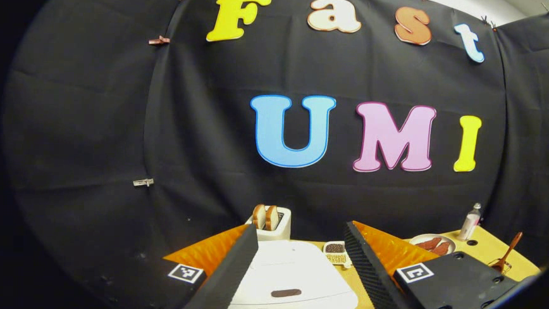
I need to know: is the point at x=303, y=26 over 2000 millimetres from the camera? No.
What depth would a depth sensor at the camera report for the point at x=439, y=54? 557 millimetres.
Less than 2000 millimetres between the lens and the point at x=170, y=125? Yes.
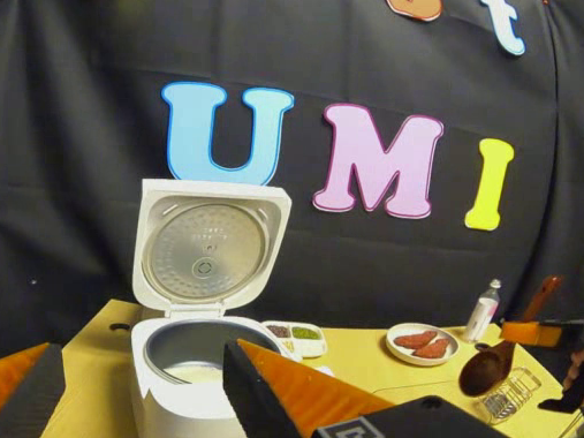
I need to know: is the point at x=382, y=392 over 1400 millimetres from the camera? No.
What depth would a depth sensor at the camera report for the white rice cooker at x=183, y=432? 341 millimetres.
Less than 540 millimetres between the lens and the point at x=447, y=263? No.
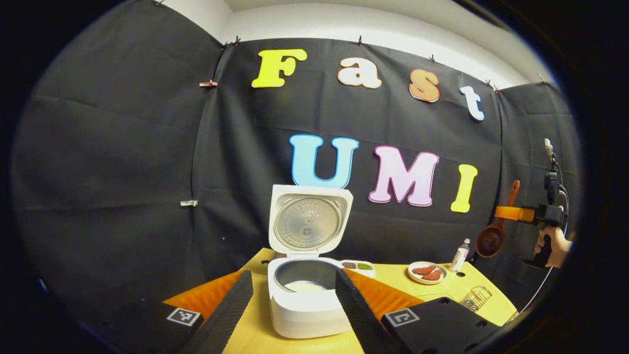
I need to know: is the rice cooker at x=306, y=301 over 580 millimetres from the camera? No.
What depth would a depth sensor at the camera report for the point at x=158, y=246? 611 millimetres.
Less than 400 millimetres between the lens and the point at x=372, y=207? No.
